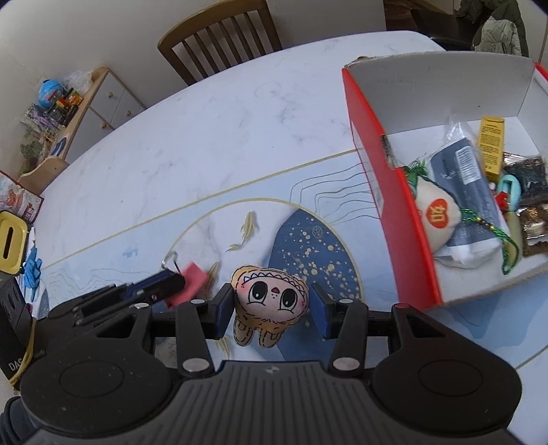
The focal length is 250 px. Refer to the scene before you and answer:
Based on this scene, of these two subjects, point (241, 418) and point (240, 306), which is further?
point (240, 306)

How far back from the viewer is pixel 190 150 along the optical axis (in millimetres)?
372

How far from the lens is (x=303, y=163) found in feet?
0.965

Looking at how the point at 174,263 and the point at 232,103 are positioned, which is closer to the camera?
the point at 174,263

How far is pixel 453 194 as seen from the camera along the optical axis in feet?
0.559

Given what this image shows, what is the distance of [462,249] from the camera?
17.3cm

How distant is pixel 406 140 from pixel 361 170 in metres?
0.071

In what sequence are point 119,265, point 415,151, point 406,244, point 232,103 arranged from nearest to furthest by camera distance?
point 406,244
point 415,151
point 119,265
point 232,103

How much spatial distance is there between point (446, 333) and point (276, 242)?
0.213m

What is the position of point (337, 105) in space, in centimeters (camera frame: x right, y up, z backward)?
(9.0, 16.7, -31.4)

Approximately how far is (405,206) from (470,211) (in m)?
0.082

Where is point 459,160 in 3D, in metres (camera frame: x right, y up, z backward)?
(0.165, 0.060, -0.174)

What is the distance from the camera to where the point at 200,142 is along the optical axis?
0.372 metres

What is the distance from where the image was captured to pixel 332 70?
345 mm

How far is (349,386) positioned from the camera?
4.8 centimetres

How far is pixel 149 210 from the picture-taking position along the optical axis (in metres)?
0.354

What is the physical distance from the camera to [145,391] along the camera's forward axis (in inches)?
1.69

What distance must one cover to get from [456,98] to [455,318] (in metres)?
0.240

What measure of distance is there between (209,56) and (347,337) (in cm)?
111.4

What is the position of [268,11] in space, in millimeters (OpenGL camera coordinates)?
(-10, 782, -679)

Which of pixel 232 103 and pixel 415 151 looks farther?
pixel 232 103

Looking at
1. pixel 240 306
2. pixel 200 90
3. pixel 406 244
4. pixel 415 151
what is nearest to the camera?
pixel 240 306

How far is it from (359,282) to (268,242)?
0.102m
